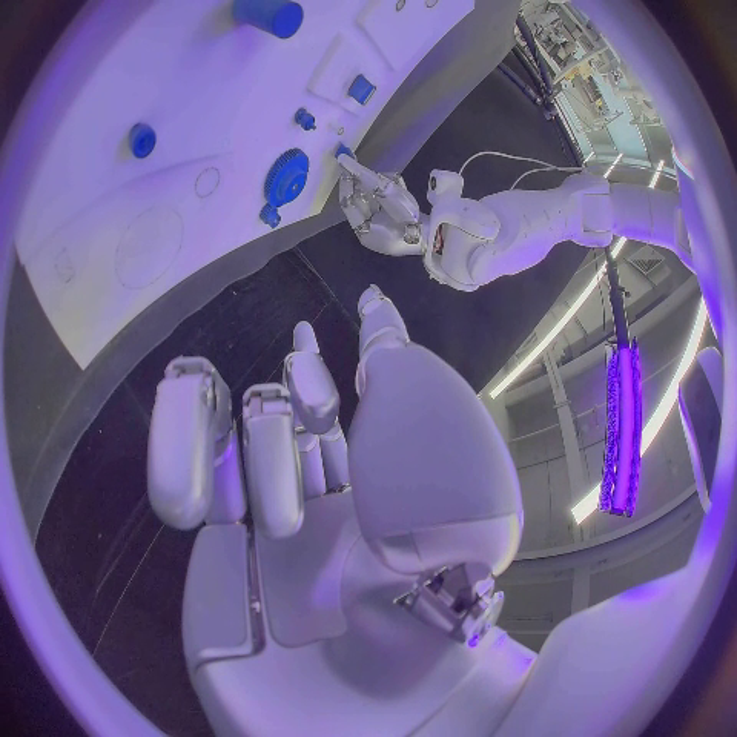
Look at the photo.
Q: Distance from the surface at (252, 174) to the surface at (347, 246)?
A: 32.2 inches.
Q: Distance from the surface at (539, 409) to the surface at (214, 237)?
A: 138.5 inches.
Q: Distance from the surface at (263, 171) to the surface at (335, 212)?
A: 11.6 inches.
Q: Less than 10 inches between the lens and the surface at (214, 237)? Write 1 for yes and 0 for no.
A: 1
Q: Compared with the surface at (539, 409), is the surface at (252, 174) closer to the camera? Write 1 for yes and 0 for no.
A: 1
